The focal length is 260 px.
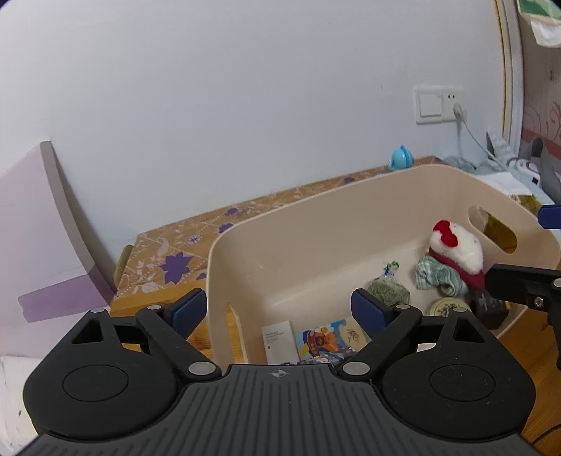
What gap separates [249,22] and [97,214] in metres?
0.50

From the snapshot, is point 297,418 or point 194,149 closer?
point 297,418

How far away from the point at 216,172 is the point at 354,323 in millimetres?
385

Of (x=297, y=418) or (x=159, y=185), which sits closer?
(x=297, y=418)

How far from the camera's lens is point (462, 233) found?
0.23m

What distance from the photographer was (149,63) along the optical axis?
0.35m

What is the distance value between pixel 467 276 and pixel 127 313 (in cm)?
46.0

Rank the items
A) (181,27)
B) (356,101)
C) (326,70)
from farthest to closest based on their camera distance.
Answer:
(356,101) > (326,70) > (181,27)

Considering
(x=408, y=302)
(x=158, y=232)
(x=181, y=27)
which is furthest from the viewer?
(x=158, y=232)

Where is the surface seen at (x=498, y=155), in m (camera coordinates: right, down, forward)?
(0.648, -0.218, 0.549)

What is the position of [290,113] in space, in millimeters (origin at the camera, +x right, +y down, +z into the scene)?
(21, -218, 462)

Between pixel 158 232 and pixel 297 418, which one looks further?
pixel 158 232

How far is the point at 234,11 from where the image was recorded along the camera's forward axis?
33.5 cm

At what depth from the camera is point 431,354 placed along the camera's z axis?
0.197 ft

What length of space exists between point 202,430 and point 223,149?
0.49 meters

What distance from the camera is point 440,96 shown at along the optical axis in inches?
18.83

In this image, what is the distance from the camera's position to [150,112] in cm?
40.5

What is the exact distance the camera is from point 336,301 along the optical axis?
0.954 ft

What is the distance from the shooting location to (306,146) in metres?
0.51

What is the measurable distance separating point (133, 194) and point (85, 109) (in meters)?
0.21

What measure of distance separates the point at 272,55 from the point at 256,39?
42 millimetres

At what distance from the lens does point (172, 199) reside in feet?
1.67

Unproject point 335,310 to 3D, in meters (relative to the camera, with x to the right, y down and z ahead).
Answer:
(0.063, 0.092, 0.282)
